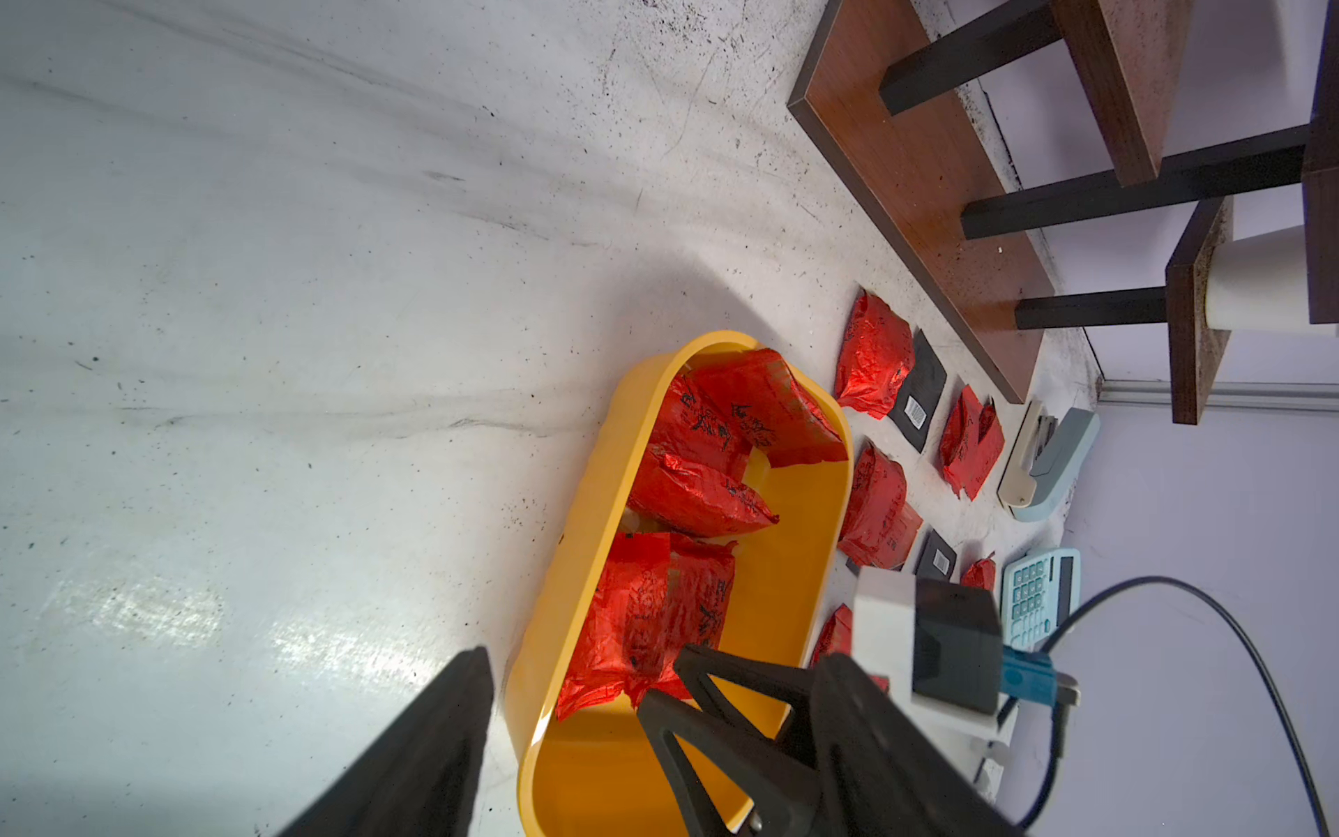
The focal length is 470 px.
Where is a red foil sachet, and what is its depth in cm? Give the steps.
Position in the image: (876, 361)
Opposite edges: (842, 344), (911, 369)
Span in pixels = √((911 - 842)² + (369 - 344)²) = 73 px
Physical span ≈ 5.9 cm
Distance from the camera = focal length · physical span / span in pixels = 470 · 5.9 / 73 = 38.0 cm
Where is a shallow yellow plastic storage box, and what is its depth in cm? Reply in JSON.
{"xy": [593, 786], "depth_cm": 25.2}
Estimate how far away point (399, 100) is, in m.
0.206
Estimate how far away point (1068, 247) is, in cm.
60.1
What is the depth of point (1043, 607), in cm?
64.7
